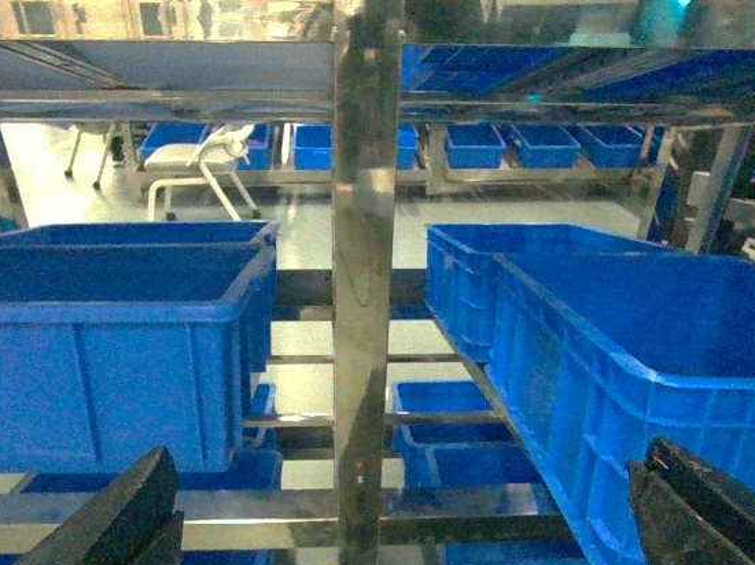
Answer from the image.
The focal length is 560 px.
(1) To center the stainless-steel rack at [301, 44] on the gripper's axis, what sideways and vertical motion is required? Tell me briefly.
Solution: Go 1.5 in to the left and 2.2 in up.
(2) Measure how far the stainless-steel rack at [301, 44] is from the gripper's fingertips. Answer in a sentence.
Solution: The separation between the fingertips and the stainless-steel rack at [301, 44] measures 11.2 in.
